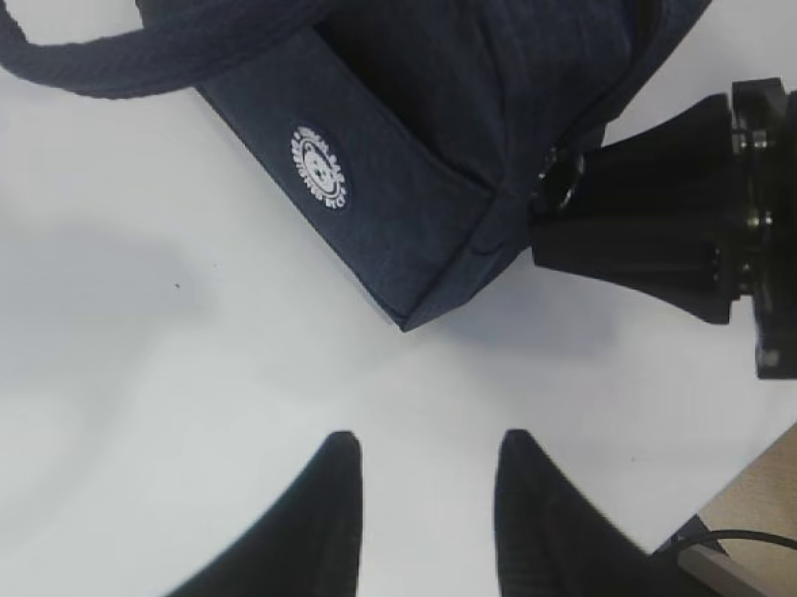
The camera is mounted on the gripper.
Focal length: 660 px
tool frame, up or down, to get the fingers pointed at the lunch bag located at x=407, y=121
Up

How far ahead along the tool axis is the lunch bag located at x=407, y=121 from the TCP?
102 millimeters

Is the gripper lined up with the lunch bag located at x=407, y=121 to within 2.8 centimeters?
No

